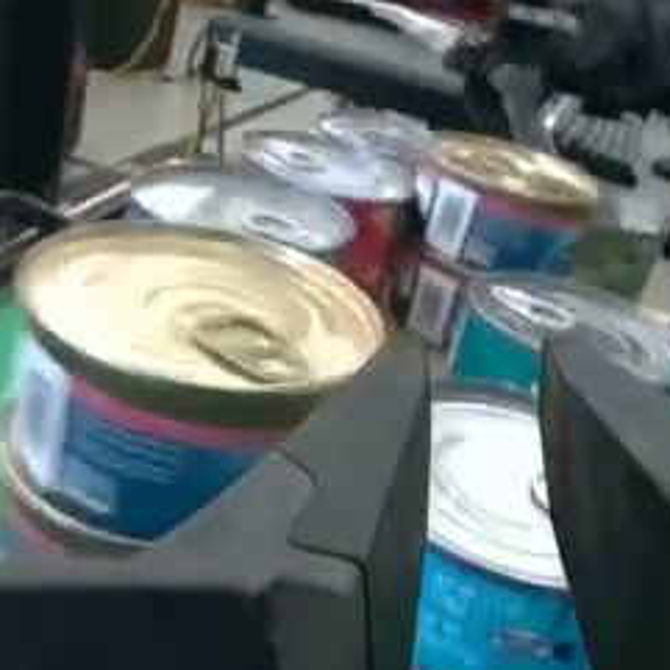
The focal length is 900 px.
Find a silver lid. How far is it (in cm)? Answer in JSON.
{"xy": [209, 195], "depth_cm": 33.5}
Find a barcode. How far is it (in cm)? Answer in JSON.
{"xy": [457, 198], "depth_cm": 40.8}
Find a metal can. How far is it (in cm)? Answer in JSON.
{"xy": [204, 329], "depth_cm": 21.3}
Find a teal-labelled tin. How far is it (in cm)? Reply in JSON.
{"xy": [524, 309], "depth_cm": 32.4}
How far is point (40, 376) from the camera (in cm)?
20.5
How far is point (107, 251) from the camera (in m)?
0.231
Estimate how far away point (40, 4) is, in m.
1.141
